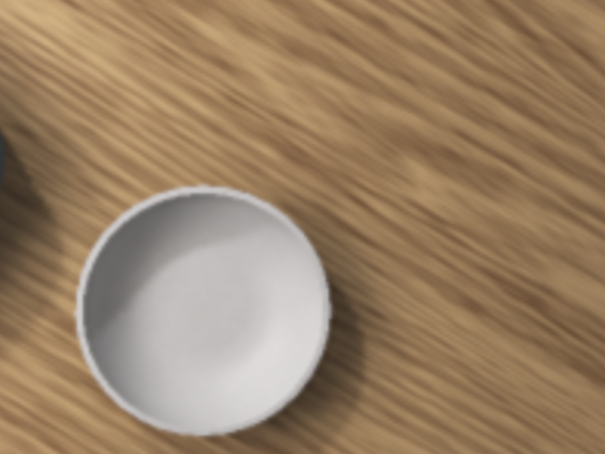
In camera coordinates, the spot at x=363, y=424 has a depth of 48.3 cm.
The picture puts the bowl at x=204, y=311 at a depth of 46.4 cm.
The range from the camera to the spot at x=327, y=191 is 46.9 cm.
